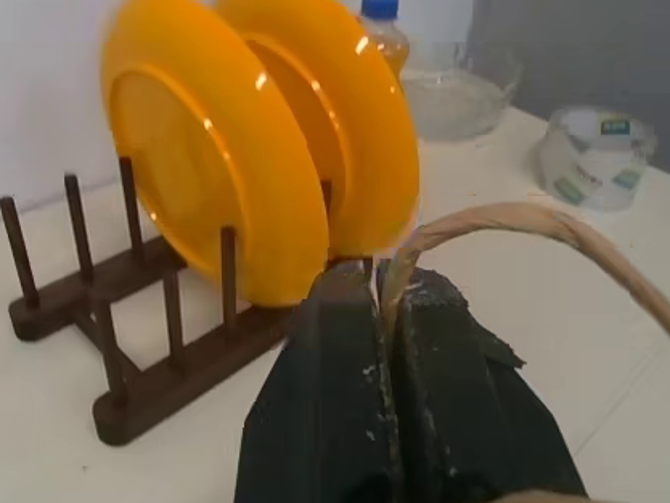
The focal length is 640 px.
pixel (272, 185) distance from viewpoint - 310 mm.
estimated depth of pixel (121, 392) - 328 mm.
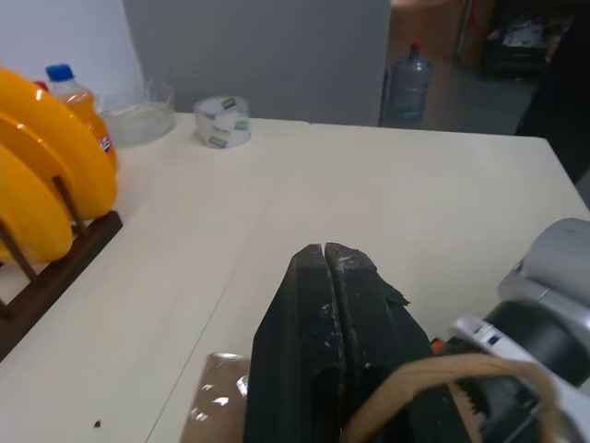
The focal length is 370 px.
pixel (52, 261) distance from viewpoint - 367 mm.
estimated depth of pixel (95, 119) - 525 mm.
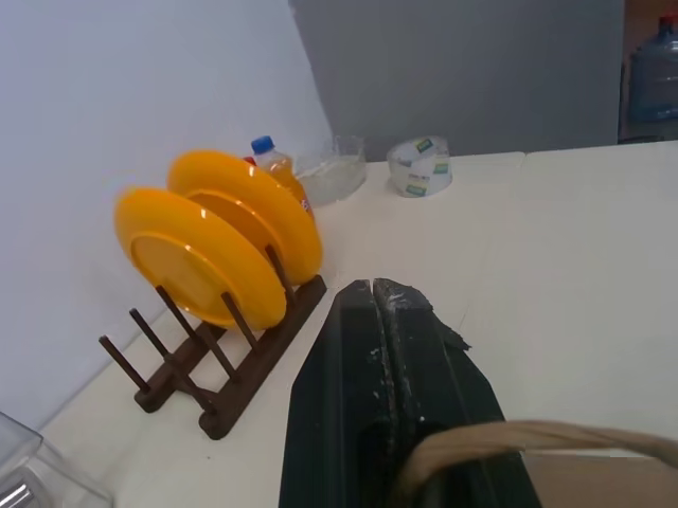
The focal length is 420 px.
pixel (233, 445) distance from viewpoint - 360 mm.
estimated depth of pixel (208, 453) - 361 mm.
